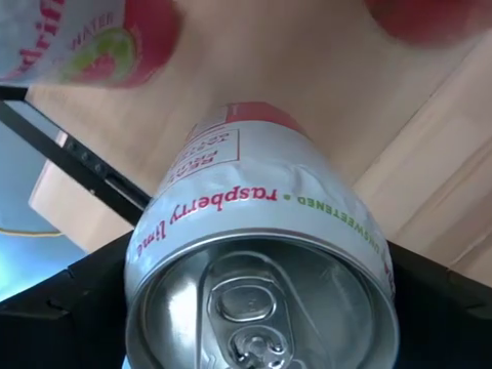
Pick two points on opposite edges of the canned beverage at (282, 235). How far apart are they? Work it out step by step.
Actual size ≈ 5.9 cm
Endpoints: (132, 235), (381, 235)
Apparent size = 381 − 132 = 249 px
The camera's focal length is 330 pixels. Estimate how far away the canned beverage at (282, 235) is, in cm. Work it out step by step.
Depth = focal length × actual size / apparent size = 330 × 5.9 / 249 = 7.8 cm
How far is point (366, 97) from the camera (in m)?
0.163
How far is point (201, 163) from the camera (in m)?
0.086
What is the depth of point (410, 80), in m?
0.155
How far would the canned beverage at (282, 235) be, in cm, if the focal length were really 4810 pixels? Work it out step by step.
Depth = focal length × actual size / apparent size = 4810 × 5.9 / 249 = 114.0 cm
